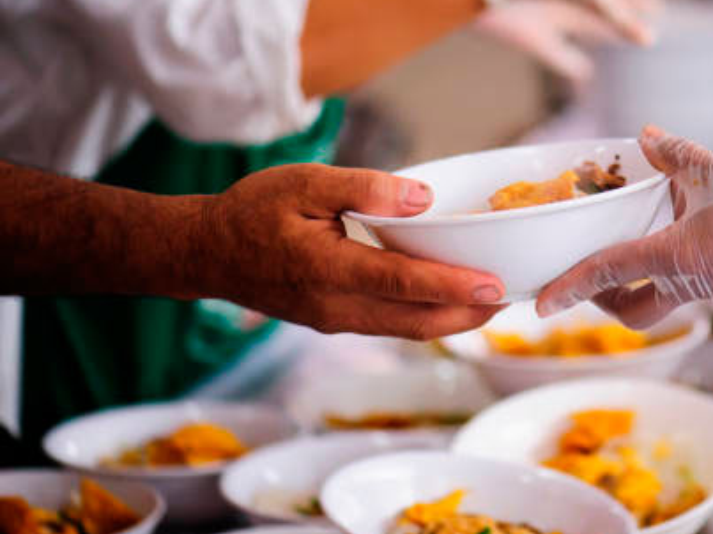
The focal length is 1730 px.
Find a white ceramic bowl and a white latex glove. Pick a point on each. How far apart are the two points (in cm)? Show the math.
White ceramic bowl: at (521, 228), depth ≈ 83.2 cm
White latex glove: at (705, 237), depth ≈ 86.3 cm
Gap in the image plane ≈ 9.2 cm
Depth gap = 86.3 - 83.2 = 3.1 cm
Total distance = √(gap in the image plane² + depth gap²) = √(9.2² + 3.1²) = 9.7 cm
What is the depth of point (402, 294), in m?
0.849
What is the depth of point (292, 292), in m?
0.876
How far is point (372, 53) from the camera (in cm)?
124.7
